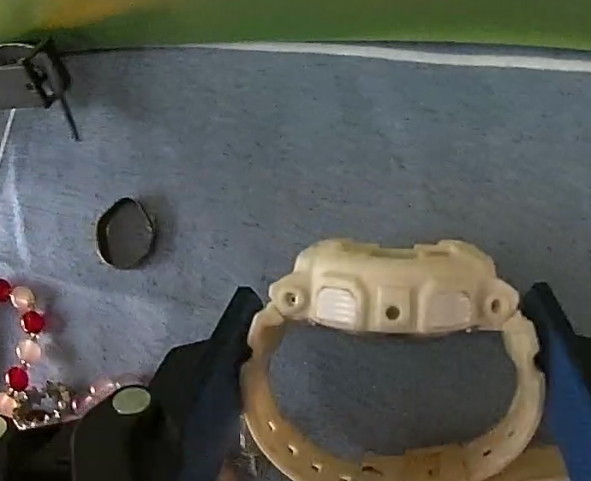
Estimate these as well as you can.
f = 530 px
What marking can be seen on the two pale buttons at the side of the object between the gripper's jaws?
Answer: The two pale buttons are marked with parallel ridges.
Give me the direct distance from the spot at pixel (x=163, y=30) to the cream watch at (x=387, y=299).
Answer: 11.4 cm
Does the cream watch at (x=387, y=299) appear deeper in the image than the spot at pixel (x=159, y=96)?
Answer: nope
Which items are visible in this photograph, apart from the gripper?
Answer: The photograph shows a cream watch, a dark ring-like band, a beaded piece of jewellery and part of a strap with a buckle on a grey-blue surface.
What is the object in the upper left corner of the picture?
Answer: A dark strap with a buckle
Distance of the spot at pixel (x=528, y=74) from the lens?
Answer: 13.3 cm
